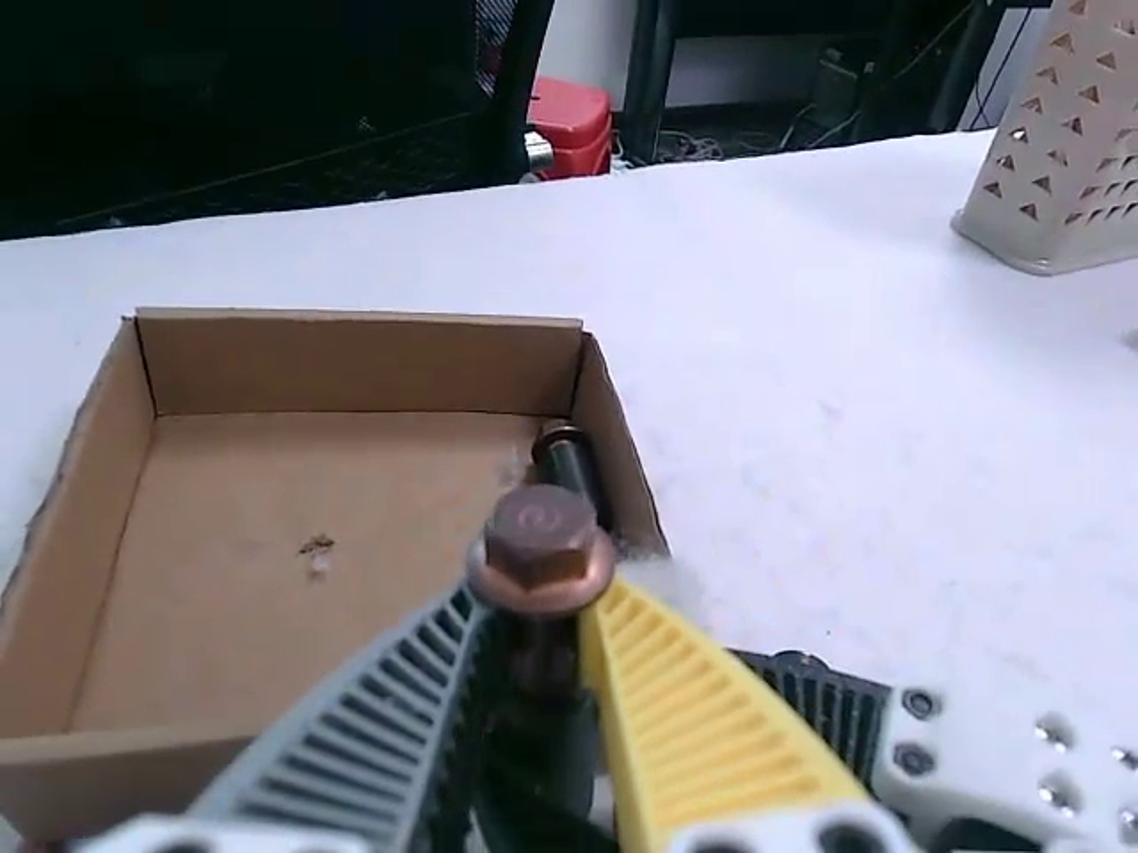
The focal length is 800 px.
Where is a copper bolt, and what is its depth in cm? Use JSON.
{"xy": [543, 558], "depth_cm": 11.1}
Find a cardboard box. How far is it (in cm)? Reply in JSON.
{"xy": [246, 445], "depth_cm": 27.6}
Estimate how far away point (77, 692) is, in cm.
20.9
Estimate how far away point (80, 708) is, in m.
0.207
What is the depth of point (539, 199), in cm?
41.3
